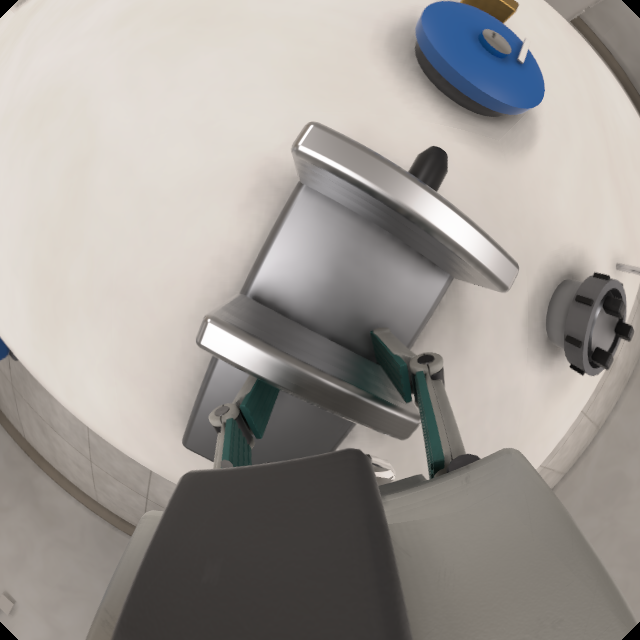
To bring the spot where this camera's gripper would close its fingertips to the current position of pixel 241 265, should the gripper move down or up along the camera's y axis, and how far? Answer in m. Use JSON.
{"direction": "up", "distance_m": 0.073}

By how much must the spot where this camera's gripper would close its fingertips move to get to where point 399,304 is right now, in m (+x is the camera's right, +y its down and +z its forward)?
(0.051, -0.043, 0.006)

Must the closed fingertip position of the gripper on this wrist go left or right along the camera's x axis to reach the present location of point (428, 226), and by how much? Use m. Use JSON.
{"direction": "right", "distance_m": 0.045}

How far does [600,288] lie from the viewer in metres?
0.14

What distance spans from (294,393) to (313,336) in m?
0.05

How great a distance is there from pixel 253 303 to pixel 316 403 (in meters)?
0.07

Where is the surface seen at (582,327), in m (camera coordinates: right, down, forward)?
(0.224, 0.006, 0.147)

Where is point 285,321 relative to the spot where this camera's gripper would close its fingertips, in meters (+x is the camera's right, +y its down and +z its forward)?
(-0.024, -0.032, -0.006)

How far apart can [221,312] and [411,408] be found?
11.4 centimetres

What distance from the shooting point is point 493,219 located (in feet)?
0.59

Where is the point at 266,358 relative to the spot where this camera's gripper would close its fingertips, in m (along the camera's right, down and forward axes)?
(-0.028, -0.015, -0.050)

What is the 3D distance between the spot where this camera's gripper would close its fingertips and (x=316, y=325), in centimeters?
3.1

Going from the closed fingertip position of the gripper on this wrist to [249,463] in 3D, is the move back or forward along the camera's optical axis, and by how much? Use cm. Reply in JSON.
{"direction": "back", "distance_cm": 5.9}

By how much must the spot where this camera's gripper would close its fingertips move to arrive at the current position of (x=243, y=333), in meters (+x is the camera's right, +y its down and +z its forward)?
(-0.038, -0.027, -0.051)

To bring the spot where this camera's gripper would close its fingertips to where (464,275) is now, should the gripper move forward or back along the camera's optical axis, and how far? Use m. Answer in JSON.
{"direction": "back", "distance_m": 0.031}

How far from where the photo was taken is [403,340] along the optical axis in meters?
0.18

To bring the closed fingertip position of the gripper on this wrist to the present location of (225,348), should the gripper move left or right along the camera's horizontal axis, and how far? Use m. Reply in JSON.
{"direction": "left", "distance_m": 0.047}

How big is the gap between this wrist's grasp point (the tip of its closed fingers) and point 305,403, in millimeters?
43

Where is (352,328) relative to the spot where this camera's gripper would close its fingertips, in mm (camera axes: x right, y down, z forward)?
(19, -27, 10)

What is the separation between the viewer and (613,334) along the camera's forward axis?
5.80 inches
